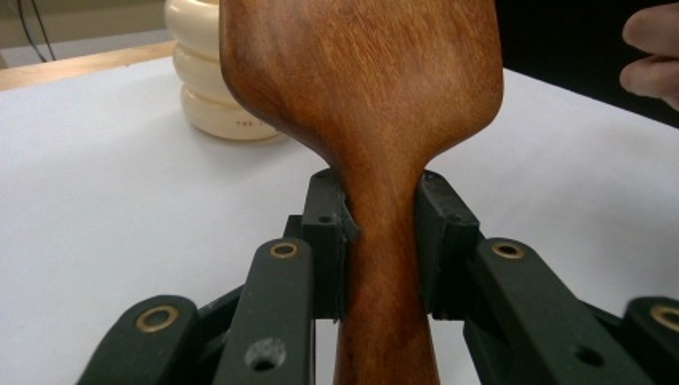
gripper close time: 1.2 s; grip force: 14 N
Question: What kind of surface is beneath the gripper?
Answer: It is a plain white tabletop or sheet.

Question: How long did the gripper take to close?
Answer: The gripper took 1.2 s to close.

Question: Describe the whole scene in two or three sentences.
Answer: A dark gripper holds a smooth brown object by its narrow part, with the wider part at the top of the view. Behind it is a cream-coloured object made of stacked rounded rings. Part of a person's hand shows at the right edge against a black area.

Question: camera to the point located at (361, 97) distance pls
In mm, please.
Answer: Around 79 millimeters

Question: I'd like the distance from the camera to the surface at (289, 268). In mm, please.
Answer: Around 64 millimeters

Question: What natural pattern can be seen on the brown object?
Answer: Wood grain

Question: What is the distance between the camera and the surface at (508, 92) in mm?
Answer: Around 420 millimeters

